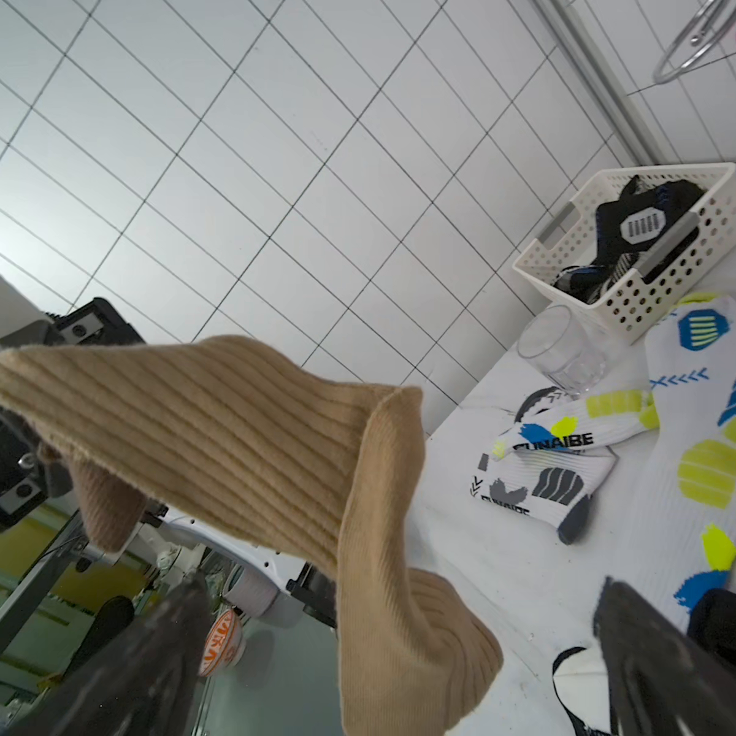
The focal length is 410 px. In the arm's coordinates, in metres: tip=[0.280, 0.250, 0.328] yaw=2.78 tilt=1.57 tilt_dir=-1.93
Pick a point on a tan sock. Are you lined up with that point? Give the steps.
Tan sock: at (157, 420)
Spot straight below the gripper: below the picture
Offset right in the picture ~ -0.044 m
Offset up in the picture ~ 0.046 m
Picture right, in the arm's axes = (cos(yaw), sin(yaw)) = (cos(2.78), sin(2.78)) = (-0.935, 0.354)
Picture up, in the arm's axes = (-sin(yaw), cos(yaw)) = (-0.354, -0.935)
Move = offset right * picture right + offset up * picture up = -0.044 * (-0.935, 0.354) + 0.046 * (-0.354, -0.935) = (0.025, -0.059) m
Target = tip + move = (0.280, 0.250) + (0.025, -0.059) = (0.305, 0.191) m
Length of the move = sqrt(0.025**2 + (-0.059)**2) = 0.064 m
Lined up (within 0.02 m)? 0.064 >= 0.02, so no
